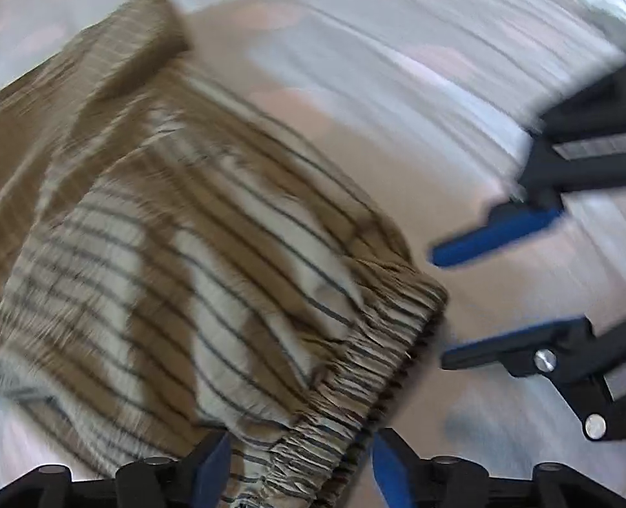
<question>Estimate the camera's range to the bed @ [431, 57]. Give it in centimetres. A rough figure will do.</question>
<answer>39 cm.</answer>
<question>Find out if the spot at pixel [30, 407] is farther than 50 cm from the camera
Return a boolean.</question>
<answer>False</answer>
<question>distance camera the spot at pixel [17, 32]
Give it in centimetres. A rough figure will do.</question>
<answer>50 cm.</answer>
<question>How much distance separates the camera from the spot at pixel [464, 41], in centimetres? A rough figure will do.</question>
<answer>41 cm.</answer>
